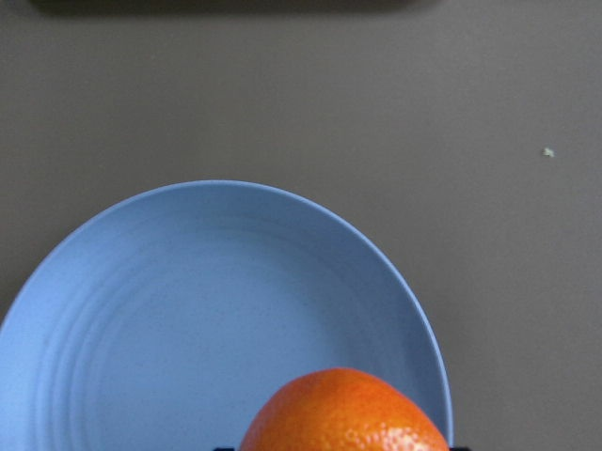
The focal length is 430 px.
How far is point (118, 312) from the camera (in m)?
0.24
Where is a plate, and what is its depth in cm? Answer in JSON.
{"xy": [203, 293], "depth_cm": 24.0}
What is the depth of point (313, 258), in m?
0.23
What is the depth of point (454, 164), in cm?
24.9
